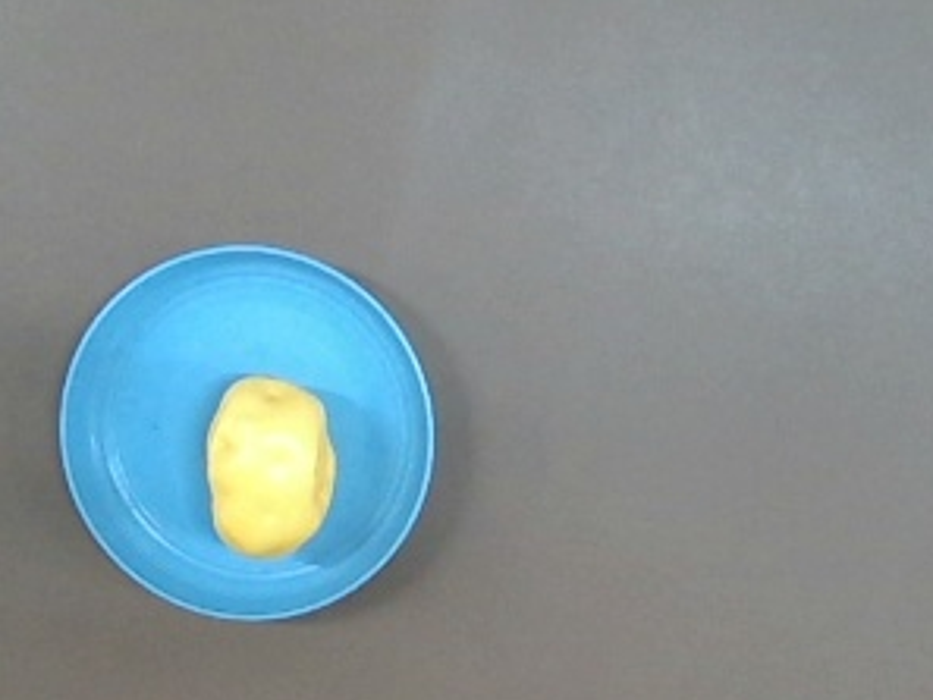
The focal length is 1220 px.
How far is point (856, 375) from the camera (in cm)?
63.5
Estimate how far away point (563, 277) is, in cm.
63.9
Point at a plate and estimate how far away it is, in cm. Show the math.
Pixel: (136, 456)
Edge pixels: (61, 433), (435, 433)
Size in the image = 435 - 61 = 374 px
True size ≈ 19.9 cm
Depth = focal length * true size / size in the image = 1220 * 19.9 / 374 = 64.9 cm
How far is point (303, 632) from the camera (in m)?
0.672
